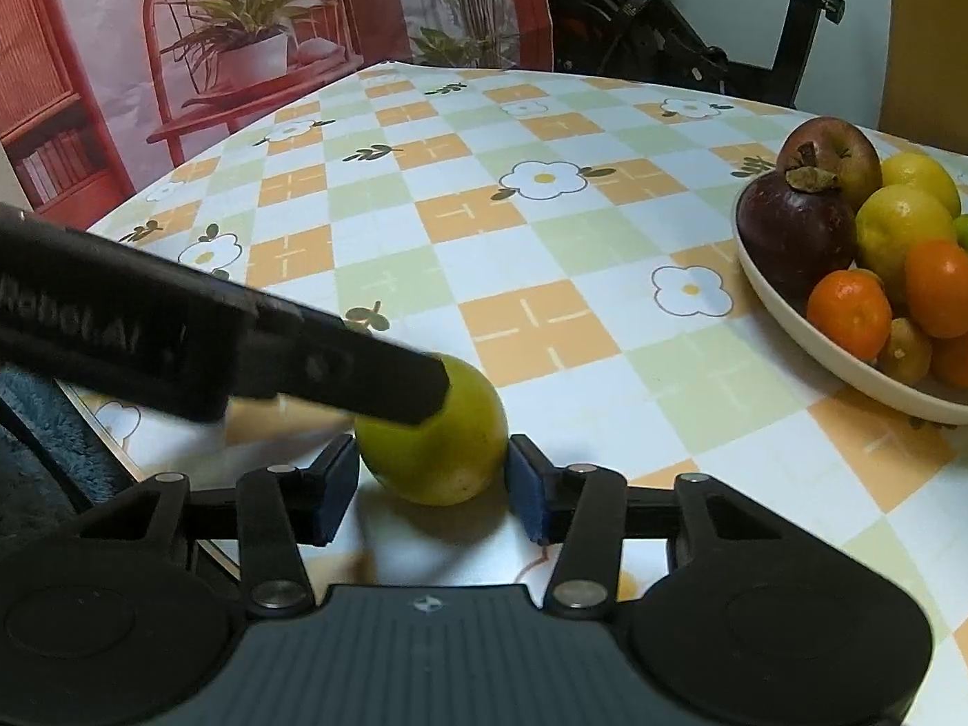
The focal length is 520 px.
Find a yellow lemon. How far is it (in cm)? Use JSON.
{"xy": [445, 461], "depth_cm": 12.6}
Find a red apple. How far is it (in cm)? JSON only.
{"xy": [828, 143], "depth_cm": 19.3}
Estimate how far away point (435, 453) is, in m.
0.126
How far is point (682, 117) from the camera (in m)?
0.381
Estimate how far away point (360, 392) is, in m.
0.108
